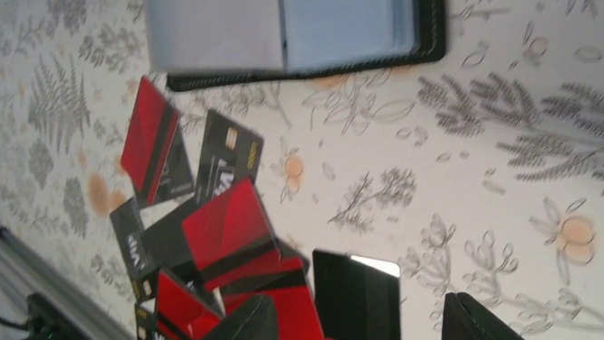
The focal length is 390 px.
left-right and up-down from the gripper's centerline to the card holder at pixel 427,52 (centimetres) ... right 2.4 / up 4.9
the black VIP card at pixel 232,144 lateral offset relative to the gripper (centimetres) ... left 8.3
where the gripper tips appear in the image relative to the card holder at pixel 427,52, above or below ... below
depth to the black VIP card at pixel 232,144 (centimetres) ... 23.9
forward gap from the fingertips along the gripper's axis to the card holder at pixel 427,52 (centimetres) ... 9.1
